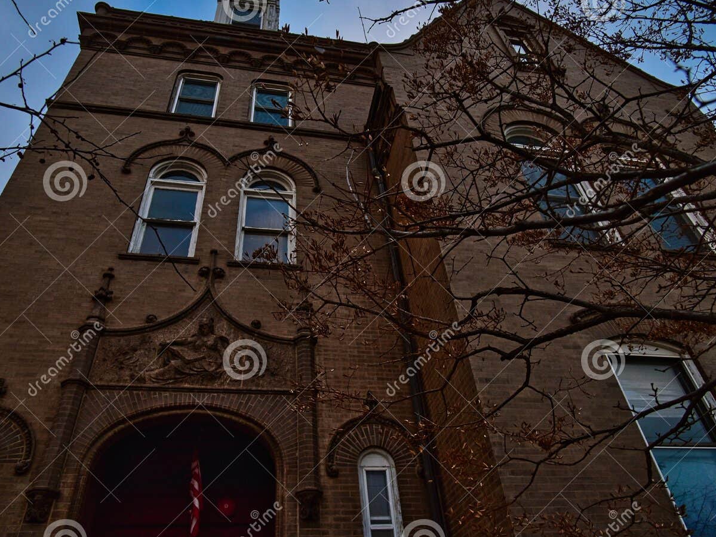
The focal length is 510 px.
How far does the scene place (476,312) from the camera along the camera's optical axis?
601 cm

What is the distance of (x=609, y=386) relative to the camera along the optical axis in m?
6.58

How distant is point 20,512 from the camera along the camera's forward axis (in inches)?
216

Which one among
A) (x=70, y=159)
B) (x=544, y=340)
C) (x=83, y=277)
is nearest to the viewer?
(x=544, y=340)

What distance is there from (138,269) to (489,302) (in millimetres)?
5381

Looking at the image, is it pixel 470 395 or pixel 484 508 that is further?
pixel 470 395

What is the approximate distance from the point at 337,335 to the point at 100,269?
3888 mm

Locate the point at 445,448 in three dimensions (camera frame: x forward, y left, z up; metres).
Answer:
(6.61, -1.13, -2.34)

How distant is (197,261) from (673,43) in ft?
22.6

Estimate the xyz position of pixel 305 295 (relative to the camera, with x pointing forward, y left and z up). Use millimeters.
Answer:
(7960, 831, -425)

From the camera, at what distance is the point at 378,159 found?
11.2 metres

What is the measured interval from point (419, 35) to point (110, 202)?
7.10 m

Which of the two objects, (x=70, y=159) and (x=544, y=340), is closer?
(x=544, y=340)

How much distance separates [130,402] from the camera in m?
6.53

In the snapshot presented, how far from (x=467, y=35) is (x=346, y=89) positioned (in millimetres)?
7049

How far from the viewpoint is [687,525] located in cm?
568

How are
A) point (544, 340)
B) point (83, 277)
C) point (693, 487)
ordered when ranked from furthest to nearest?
point (83, 277)
point (693, 487)
point (544, 340)

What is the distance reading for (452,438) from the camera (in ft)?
21.2

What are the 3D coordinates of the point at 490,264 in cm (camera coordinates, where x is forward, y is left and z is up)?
(743, -190, 5)

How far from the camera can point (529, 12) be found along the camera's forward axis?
12262 mm

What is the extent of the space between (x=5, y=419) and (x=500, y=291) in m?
6.07

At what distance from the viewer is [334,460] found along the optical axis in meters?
6.47

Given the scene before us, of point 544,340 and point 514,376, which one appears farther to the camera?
point 514,376
